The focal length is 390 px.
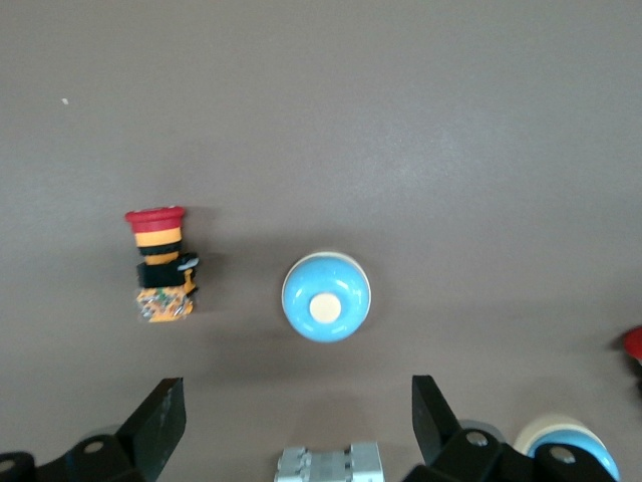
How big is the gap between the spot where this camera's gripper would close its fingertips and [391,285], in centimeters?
13.9

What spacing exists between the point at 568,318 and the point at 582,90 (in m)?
0.163

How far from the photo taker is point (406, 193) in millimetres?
279

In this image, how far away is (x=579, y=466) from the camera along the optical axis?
91mm

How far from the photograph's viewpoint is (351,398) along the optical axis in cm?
29.5

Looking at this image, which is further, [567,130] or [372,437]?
[372,437]

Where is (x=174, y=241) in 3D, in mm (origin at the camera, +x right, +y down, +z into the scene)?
(-101, -1, 263)

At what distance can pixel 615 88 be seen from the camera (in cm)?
26.7

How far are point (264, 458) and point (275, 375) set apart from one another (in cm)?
6.9

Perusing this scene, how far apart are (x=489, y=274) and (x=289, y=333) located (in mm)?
154

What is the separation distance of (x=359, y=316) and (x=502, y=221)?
0.407 ft

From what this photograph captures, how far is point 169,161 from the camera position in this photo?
28.1 centimetres

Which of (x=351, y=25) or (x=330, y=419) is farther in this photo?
(x=330, y=419)

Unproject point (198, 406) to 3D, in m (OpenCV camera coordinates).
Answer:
(-0.097, 0.126, 0.299)

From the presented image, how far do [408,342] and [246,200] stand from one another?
16.0 cm

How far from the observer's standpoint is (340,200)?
0.920ft

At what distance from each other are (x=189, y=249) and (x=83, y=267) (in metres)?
0.082

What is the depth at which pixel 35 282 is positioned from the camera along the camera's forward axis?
29.2cm

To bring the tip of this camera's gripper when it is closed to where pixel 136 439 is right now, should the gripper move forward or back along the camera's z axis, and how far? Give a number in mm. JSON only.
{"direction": "back", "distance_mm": 51}

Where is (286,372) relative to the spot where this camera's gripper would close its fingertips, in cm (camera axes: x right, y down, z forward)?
(-1.7, 3.8, 13.1)

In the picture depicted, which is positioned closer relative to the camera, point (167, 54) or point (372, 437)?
point (167, 54)

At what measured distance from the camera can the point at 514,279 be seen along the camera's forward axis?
0.927ft

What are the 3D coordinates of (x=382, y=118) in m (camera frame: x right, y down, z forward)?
(0.042, -0.087, 0.274)

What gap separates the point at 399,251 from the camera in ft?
0.929

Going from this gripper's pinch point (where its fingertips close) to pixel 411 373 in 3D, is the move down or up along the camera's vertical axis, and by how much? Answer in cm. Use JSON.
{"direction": "down", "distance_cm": 3.9}
